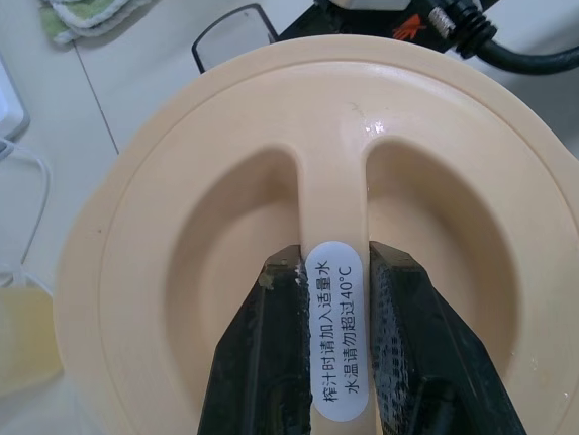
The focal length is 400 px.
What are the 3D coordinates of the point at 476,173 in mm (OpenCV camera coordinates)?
(47, -11, 100)

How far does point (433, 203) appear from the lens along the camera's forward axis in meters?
0.11

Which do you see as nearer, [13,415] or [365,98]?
[365,98]

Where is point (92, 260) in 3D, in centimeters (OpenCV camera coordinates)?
(-5.0, 1.1, 10.1)

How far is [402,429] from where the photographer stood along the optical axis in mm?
64

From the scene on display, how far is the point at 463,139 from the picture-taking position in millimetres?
102

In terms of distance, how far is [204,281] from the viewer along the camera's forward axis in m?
0.12

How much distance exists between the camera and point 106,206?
10.2cm

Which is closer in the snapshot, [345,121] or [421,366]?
[421,366]

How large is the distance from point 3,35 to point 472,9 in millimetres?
474

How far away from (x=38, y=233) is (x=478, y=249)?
390 millimetres

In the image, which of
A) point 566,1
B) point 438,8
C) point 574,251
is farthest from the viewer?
point 566,1

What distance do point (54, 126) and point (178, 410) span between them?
373 mm

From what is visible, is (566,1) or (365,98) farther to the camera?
(566,1)

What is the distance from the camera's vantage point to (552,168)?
0.327ft

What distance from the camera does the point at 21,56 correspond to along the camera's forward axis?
402 mm

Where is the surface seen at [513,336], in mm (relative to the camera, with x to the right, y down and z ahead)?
(53, 28, 93)

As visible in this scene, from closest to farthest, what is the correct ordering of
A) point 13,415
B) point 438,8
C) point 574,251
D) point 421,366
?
point 421,366
point 574,251
point 438,8
point 13,415

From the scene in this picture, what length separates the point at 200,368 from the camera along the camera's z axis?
107 mm

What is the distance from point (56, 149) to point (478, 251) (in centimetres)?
39.4

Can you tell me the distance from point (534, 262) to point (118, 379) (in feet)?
0.34

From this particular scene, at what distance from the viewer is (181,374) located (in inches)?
3.99
